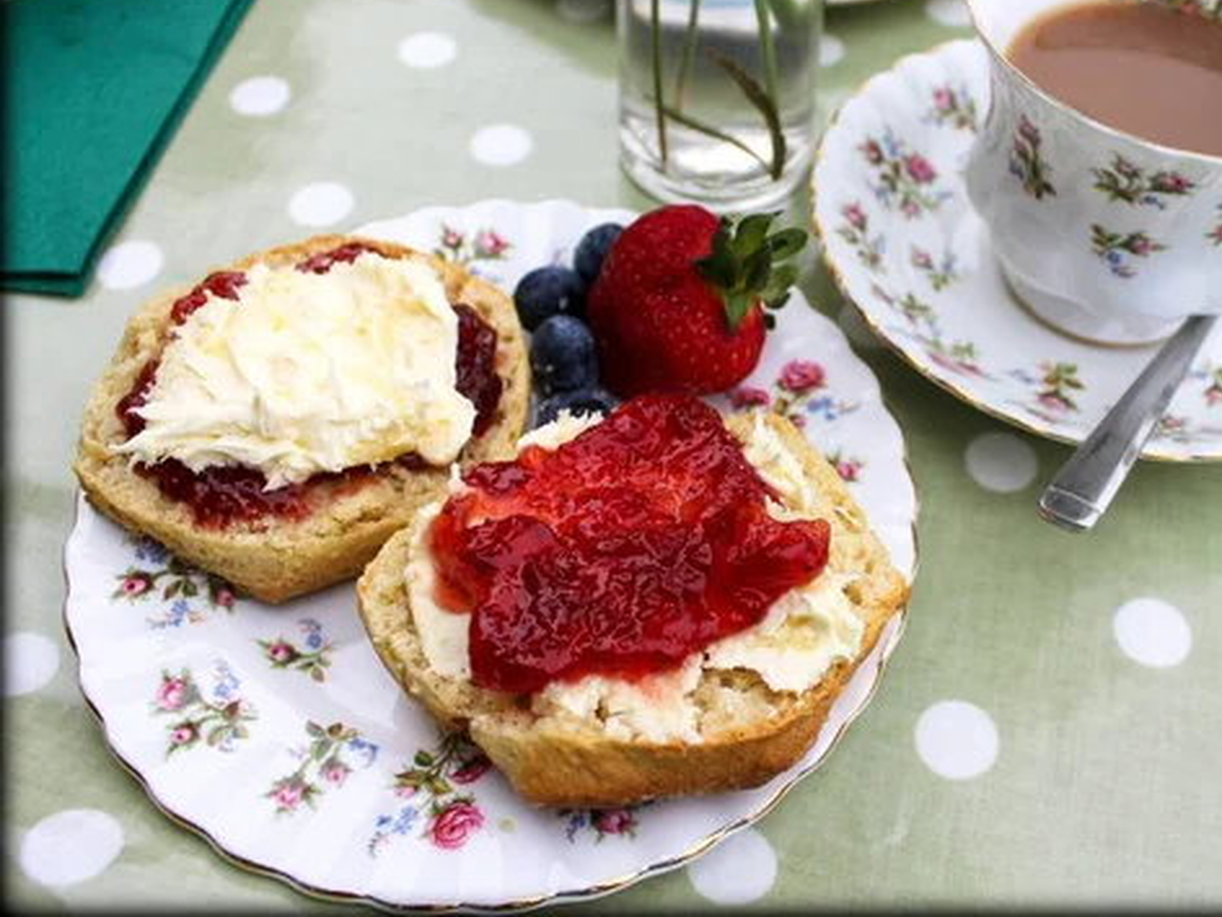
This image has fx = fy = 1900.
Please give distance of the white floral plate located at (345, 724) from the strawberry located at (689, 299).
11.5 cm.

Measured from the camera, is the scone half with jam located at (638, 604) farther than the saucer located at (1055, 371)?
No.

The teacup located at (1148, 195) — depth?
40.7 cm.

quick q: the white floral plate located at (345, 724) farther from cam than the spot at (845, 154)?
No.

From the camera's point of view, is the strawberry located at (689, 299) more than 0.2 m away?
Yes.

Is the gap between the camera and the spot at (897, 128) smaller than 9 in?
No.

